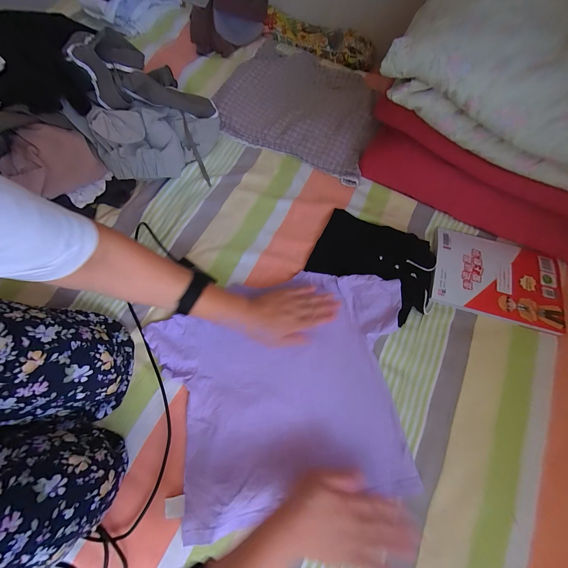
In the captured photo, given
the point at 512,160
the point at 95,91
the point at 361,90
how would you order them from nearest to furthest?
the point at 512,160 → the point at 95,91 → the point at 361,90

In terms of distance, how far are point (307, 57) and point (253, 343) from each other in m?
0.83

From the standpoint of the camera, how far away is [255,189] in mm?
577

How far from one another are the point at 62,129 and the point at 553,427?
1.06 metres

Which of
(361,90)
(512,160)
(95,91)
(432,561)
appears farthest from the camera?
(361,90)

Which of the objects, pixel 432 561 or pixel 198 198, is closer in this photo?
pixel 432 561

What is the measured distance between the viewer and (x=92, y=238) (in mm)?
260

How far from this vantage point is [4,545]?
271 millimetres

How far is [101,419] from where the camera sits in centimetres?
41.6

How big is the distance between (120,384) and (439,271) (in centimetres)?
62.3

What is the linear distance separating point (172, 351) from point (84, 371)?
0.404 ft

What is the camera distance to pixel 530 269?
1.643ft

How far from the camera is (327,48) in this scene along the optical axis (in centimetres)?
75.1

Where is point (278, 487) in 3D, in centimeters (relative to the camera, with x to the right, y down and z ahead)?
(-0.8, 31.2, 37.8)

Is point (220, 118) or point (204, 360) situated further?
point (220, 118)

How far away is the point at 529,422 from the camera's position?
0.42 meters

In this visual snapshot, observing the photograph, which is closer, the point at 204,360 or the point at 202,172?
the point at 204,360

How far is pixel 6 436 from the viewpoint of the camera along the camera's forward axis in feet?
1.10

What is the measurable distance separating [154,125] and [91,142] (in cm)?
13.5

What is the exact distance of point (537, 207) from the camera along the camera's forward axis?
1.481ft

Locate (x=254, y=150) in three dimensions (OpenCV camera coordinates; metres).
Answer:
(-0.074, -0.332, 0.614)

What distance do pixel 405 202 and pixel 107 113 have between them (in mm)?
666

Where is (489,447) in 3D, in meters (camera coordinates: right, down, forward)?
(0.334, 0.265, 0.400)
